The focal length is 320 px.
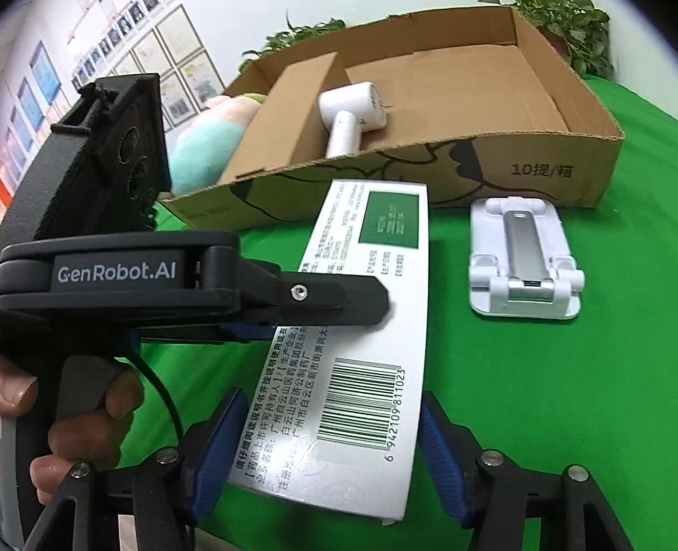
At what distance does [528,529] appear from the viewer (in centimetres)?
8.1

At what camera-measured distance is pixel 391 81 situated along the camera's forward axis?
13.19 inches

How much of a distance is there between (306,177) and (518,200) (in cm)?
13.6

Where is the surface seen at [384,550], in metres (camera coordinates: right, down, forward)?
(0.022, 0.113, 0.094)

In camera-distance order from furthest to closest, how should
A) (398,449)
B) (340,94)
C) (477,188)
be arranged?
(340,94) → (477,188) → (398,449)

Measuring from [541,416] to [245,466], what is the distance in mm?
128

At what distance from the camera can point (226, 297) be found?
6.8cm

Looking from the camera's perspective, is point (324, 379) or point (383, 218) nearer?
point (324, 379)

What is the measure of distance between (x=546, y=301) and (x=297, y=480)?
13.7cm

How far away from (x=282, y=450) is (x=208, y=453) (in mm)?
30

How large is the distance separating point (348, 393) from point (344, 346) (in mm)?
18

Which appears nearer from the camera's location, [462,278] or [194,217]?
[462,278]

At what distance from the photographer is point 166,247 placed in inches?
2.61

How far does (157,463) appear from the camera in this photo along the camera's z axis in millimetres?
63

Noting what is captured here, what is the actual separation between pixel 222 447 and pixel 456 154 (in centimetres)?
17.9

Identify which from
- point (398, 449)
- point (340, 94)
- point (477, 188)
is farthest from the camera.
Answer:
point (340, 94)

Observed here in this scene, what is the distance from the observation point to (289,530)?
0.110 metres

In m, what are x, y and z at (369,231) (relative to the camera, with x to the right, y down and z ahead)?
(0.015, -0.021, 0.153)

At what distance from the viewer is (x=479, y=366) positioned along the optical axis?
0.139m

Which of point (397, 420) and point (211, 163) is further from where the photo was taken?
point (211, 163)

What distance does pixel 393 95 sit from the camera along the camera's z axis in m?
0.313

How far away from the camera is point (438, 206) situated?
0.659 ft

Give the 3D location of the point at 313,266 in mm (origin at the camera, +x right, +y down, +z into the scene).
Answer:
(-11, -4, 142)
